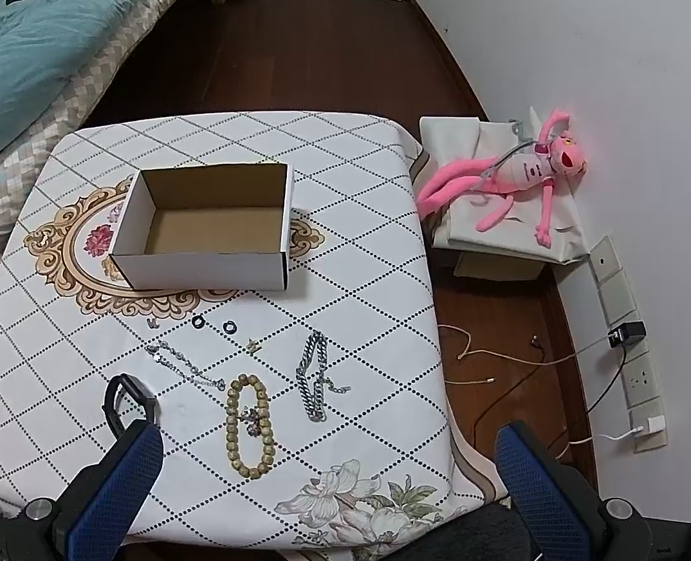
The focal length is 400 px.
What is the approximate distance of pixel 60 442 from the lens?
0.996ft

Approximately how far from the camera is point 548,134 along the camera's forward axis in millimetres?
794

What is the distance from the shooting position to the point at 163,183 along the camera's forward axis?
1.376ft

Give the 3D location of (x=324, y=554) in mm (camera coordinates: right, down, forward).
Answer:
(-19, 280, 338)

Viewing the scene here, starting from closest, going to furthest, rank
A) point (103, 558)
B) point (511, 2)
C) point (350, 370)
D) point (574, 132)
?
point (103, 558)
point (350, 370)
point (574, 132)
point (511, 2)

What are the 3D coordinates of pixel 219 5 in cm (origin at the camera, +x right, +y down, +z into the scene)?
(-68.5, -157.3, 176.6)

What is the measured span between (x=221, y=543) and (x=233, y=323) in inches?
8.57

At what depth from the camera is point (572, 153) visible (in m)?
0.73

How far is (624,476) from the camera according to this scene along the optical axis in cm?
58.7

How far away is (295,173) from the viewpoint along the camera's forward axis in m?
0.51

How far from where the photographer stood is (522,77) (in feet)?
3.16

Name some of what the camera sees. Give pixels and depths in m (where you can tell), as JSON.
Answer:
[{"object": "wooden bead bracelet", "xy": [249, 424]}, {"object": "thick silver chain", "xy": [313, 375]}, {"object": "open empty white cardboard box", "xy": [206, 230], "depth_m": 0.445}, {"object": "black wristband", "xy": [134, 392], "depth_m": 0.328}, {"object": "pink plush toy", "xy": [513, 174], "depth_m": 0.842}, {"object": "thin silver chain", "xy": [185, 365]}]

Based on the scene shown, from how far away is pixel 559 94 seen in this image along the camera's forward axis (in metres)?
0.81

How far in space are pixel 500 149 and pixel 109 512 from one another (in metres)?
1.06

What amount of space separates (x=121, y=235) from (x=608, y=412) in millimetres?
909

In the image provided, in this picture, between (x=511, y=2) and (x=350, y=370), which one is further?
(x=511, y=2)

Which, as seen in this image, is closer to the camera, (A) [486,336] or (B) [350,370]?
(B) [350,370]

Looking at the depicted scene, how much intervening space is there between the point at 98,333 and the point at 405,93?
137.9 centimetres
